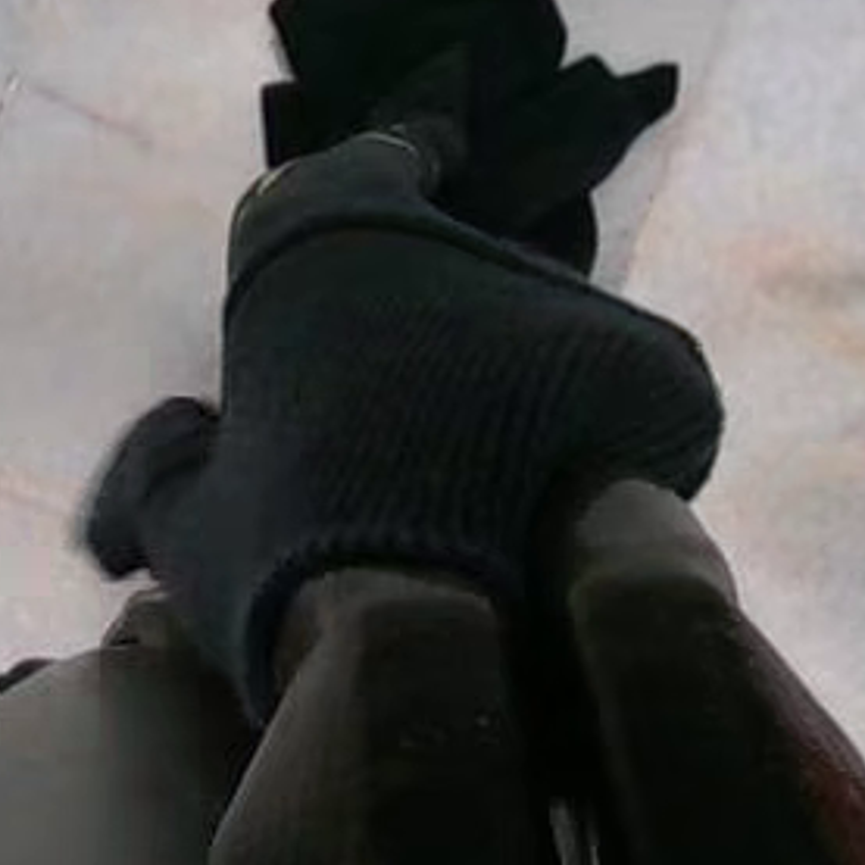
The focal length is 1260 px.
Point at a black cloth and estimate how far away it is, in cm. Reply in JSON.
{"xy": [457, 20], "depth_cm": 58.7}
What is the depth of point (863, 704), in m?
0.622
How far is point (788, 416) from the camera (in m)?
0.613
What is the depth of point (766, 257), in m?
0.607
